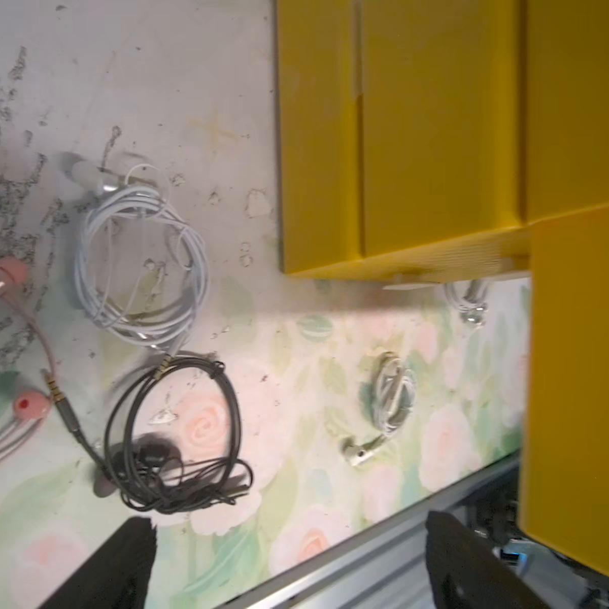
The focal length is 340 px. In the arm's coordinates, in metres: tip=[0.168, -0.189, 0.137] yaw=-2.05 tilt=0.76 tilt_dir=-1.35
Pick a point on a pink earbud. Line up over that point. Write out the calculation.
Pink earbud: at (30, 407)
Spot straight below the gripper: (160, 417)
Offset right in the image ≈ -0.060 m
Offset up in the image ≈ 0.017 m
Image right, in the arm's axes = (cos(yaw), sin(yaw)) = (cos(-2.05), sin(-2.05)) = (-0.461, -0.887)
Image up, in the arm's axes = (-sin(yaw), cos(yaw)) = (0.887, -0.461)
Move = offset right × image right + offset up × image up = -0.060 × (-0.461, -0.887) + 0.017 × (0.887, -0.461) = (0.043, 0.045) m
New position = tip + move = (0.168, -0.189) + (0.043, 0.045) = (0.211, -0.144) m
Length of the move = √(0.043² + 0.045²) = 0.062 m
Lined up before moving (within 0.02 m)? 0.062 ≥ 0.02, so no
